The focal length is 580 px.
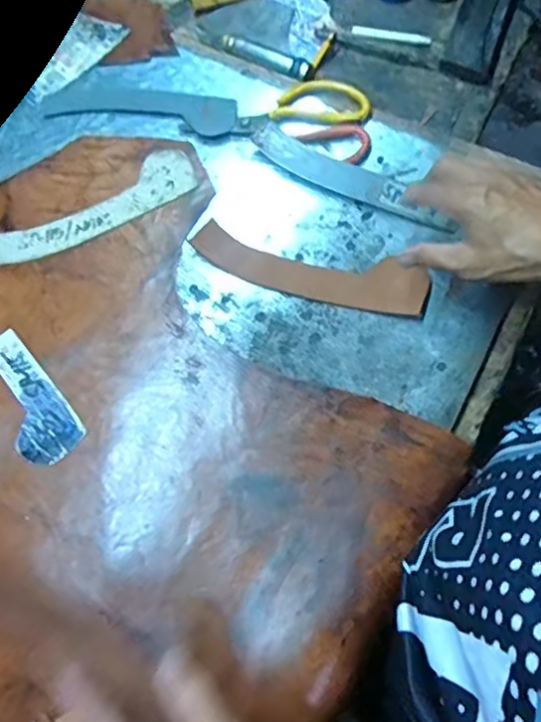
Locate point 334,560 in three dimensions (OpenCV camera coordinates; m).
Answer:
(0.048, 0.150, 0.437)

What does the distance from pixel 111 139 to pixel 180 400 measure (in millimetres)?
280

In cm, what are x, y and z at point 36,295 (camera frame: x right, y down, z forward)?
(-21.0, -5.8, 51.8)

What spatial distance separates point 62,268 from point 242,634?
0.347 m

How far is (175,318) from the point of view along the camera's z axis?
513 millimetres

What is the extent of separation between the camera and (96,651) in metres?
0.423

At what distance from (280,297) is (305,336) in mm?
44

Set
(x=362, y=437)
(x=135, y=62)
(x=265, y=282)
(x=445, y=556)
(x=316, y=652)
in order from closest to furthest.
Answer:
(x=445, y=556) < (x=316, y=652) < (x=362, y=437) < (x=265, y=282) < (x=135, y=62)

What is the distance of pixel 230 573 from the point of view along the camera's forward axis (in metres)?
0.443

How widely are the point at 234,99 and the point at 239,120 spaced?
3.1cm

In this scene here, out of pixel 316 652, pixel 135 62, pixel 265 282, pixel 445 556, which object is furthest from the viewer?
pixel 135 62

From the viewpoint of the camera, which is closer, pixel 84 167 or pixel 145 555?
pixel 145 555

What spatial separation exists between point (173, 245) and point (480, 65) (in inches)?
14.94

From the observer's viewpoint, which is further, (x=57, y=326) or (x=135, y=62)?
(x=135, y=62)

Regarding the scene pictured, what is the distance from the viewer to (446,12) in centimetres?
65.2

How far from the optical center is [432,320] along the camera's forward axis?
1.637ft

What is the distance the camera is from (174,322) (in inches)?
20.12

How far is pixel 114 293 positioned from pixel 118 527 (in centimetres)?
20.3

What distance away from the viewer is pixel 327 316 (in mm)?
510

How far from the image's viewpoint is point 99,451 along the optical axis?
475 mm

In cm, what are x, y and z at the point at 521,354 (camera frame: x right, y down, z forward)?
(61.2, -1.6, 141.2)

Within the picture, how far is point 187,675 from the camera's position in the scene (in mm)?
305
